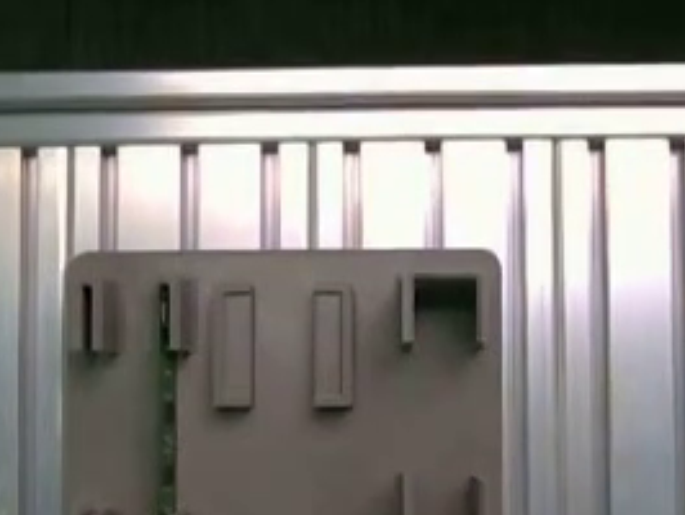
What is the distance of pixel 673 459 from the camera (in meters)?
0.476

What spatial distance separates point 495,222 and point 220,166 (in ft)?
0.447

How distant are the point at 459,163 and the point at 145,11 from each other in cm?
93.5

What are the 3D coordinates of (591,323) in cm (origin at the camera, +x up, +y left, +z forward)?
(-3.2, -12.0, 48.7)

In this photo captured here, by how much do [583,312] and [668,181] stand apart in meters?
0.076

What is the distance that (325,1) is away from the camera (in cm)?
133.4

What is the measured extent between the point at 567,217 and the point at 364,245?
99mm

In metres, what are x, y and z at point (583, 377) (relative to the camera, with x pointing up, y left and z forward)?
(-0.058, -0.116, 0.484)

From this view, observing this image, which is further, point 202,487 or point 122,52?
point 122,52

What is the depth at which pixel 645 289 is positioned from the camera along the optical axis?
1.600 ft

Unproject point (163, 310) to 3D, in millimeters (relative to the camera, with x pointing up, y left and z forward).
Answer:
(-25, 81, 471)

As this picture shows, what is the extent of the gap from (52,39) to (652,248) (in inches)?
40.75

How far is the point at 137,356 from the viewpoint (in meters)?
0.484

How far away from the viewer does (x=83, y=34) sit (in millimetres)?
1345

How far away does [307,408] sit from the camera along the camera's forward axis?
47.7cm

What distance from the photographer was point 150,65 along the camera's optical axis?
1.335 metres

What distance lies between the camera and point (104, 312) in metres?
0.472

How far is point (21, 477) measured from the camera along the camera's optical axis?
489mm

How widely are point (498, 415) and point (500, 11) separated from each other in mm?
938
